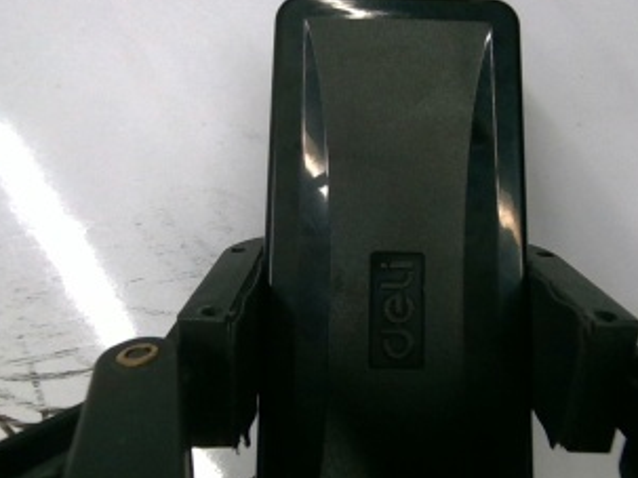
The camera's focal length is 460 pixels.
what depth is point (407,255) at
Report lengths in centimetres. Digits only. 7.4
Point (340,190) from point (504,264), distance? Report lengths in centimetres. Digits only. 2.9
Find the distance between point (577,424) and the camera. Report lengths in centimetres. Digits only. 6.3
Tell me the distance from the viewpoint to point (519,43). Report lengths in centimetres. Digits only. 7.8
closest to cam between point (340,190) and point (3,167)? point (340,190)
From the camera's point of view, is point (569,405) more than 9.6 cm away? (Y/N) N.
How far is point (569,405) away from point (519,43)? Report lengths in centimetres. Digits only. 5.9
